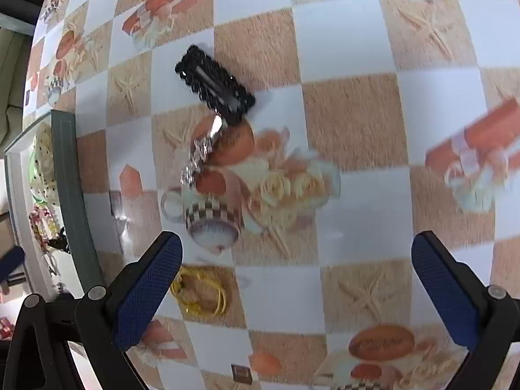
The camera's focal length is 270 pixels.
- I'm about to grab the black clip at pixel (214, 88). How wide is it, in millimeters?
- 30 mm
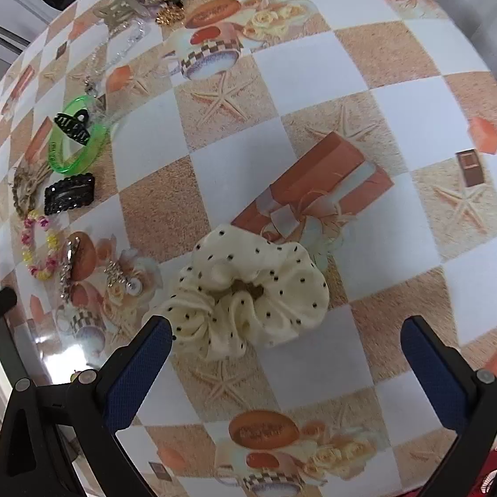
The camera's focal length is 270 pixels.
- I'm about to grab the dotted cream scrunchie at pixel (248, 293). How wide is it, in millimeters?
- 68 mm
